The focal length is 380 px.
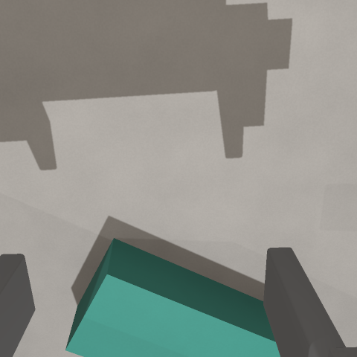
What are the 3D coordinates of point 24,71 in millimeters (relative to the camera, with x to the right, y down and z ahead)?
(-64, -44, 156)

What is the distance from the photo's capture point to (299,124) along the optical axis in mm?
172

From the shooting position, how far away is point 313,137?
6.87 inches

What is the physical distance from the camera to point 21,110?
0.530 feet

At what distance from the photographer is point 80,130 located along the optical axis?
16.6 centimetres

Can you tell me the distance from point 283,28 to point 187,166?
2.79 inches

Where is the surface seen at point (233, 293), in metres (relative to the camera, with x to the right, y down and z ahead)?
(0.028, 0.060, 0.198)

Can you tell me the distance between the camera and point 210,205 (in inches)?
7.24

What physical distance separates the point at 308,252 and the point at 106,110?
0.407ft

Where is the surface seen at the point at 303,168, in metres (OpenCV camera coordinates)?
(0.059, -0.005, 0.180)

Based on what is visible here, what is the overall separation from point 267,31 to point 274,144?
0.049 m

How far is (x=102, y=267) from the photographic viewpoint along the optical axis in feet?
0.588

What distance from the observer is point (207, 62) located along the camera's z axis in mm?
159

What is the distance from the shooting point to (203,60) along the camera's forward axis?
15.9cm

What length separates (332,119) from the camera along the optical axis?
17.2 centimetres
